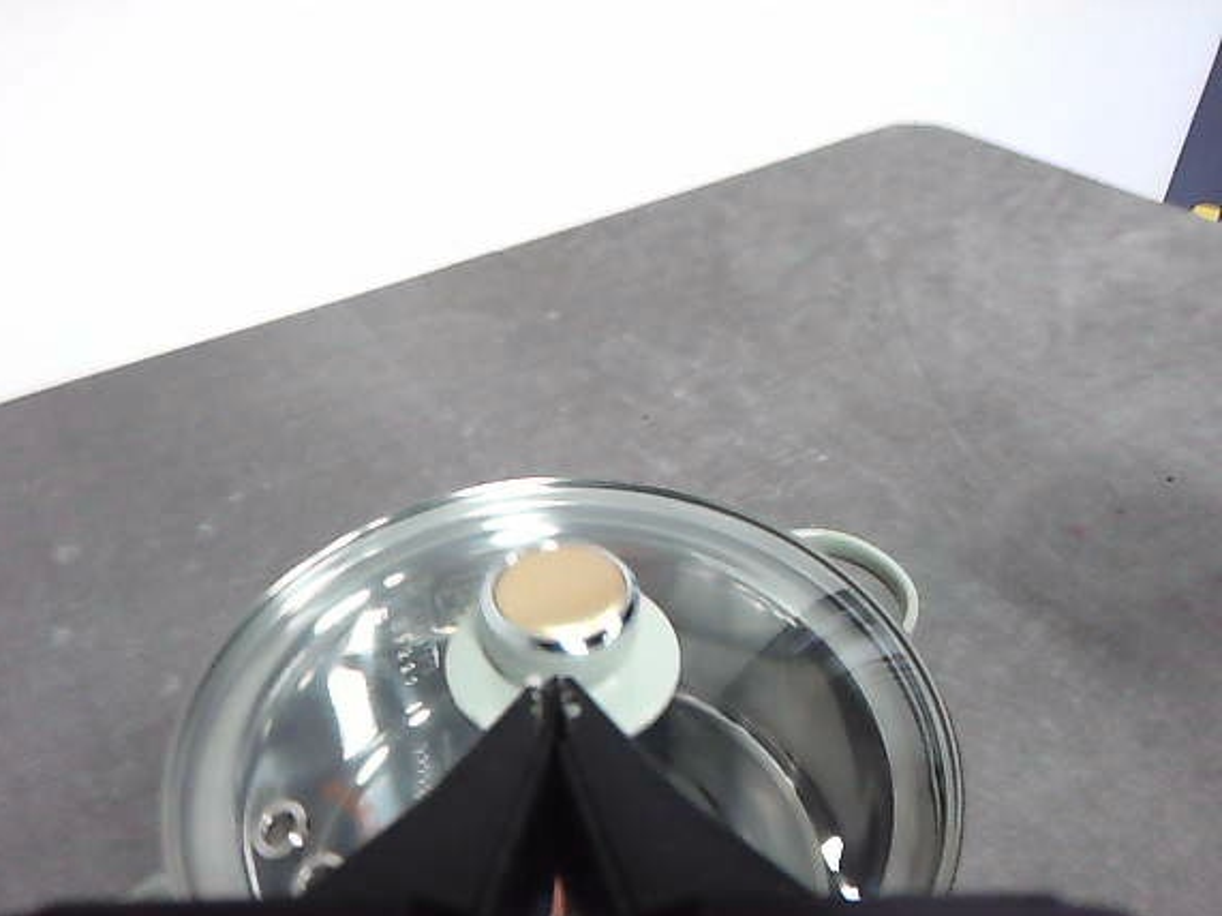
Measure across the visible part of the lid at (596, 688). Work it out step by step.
Physical span ≈ 23.9 cm
Endpoints: (200, 687), (934, 689)
Apparent span = √((934 − 200)² + (689 − 687)²) = 734 px
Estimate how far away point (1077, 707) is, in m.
0.469
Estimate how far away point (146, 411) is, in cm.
70.9
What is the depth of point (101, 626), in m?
0.547
